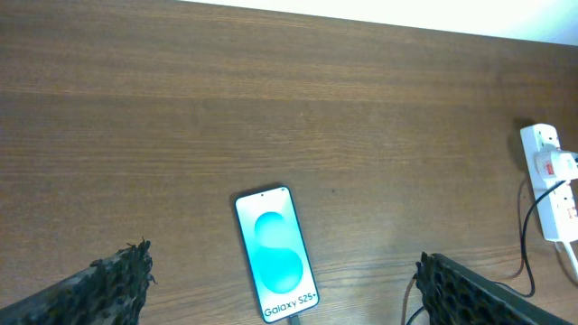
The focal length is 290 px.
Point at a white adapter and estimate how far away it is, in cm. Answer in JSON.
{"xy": [551, 162], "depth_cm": 48.3}
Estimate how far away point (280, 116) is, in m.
0.421
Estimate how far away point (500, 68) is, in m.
0.567
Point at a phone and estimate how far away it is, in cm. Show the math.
Position in the image: (287, 294)
Edge pixels: (248, 261), (304, 247)
Span in the image = √((304 - 248)² + (261 - 247)²) = 58 px
True span ≈ 7.4 cm
Depth = focal length × true span / span in the image = 290 × 7.4 / 58 = 37.0 cm
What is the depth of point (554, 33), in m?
0.594
